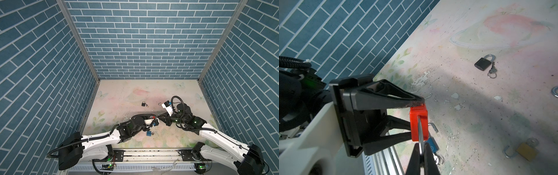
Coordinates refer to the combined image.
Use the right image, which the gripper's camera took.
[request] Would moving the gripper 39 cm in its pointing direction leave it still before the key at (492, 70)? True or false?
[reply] false
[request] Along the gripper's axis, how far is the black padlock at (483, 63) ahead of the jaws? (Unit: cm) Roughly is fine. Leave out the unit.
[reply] 22
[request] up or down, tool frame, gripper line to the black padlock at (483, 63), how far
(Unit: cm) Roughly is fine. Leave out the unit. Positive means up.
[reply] 3
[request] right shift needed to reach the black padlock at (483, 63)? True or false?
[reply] true
